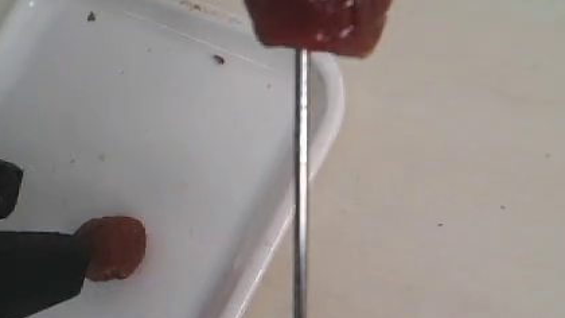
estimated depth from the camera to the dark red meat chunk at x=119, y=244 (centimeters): 25
